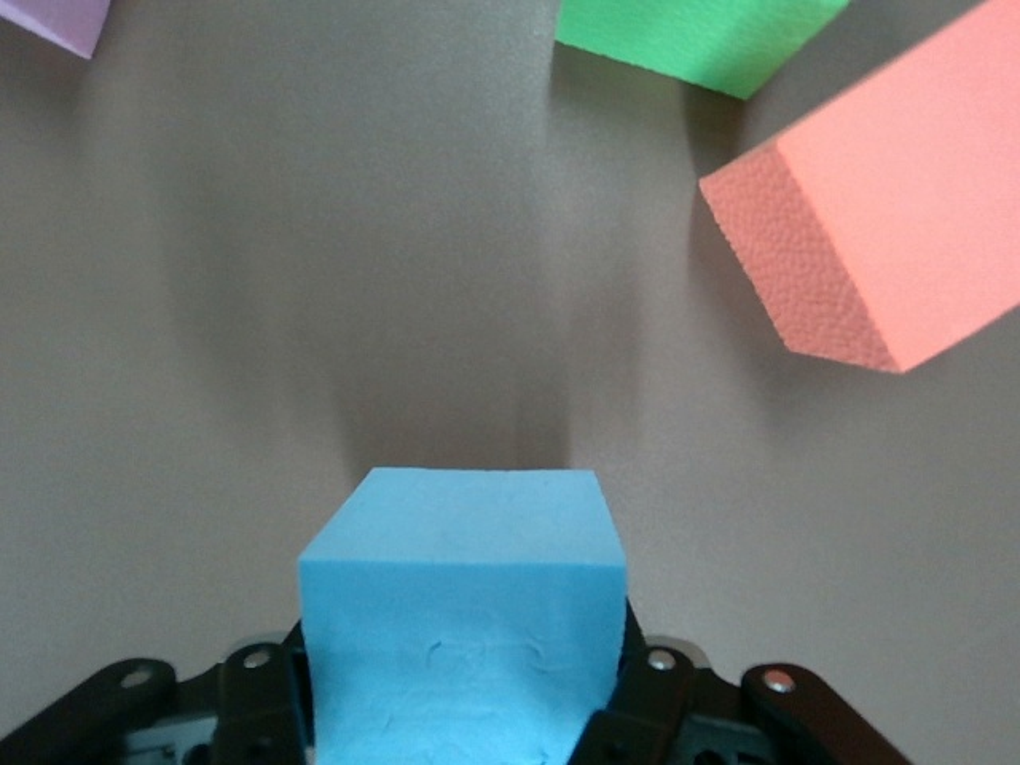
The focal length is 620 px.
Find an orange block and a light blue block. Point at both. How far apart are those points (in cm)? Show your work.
Orange block: pixel (869, 222), depth ≈ 13.2 cm
Light blue block: pixel (466, 590), depth ≈ 11.0 cm
Difference across the image ≈ 11.2 cm
Depth difference = 13.2 - 11.0 = 2.2 cm
Straight-line distance = √(difference across the image² + depth difference²) = √(11.2² + 2.2²) = 11.4 cm
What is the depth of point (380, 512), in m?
0.133
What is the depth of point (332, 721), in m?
0.114
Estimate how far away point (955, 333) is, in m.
0.136
